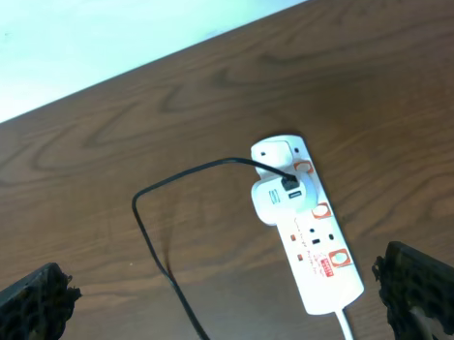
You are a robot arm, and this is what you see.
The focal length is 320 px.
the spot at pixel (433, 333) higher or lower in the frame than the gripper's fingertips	Lower
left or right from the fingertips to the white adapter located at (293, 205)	Right
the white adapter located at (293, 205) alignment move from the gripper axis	8.5 cm right, 10.6 cm down
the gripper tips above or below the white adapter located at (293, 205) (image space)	Below
